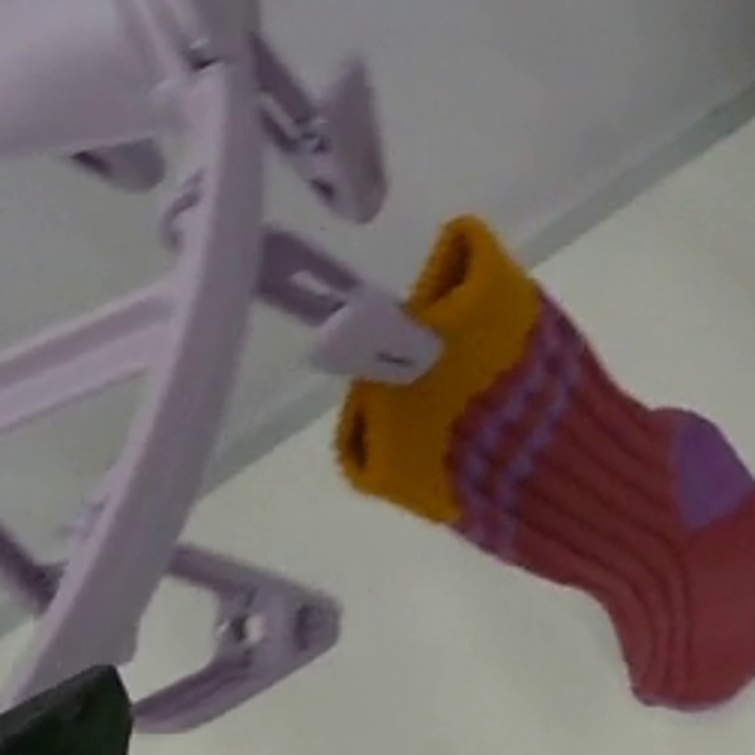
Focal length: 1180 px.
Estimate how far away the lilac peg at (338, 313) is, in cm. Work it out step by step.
Real size ~ 2.0 cm
Edges: (309, 358), (362, 278)
Apparent size = sqrt((362 - 309)**2 + (358 - 278)**2) = 96 px
Distance = focal length * real size / apparent size = 1180 * 2.0 / 96 = 24.6 cm
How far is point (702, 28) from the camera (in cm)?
64.6
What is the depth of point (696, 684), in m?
0.485
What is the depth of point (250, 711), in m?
0.642
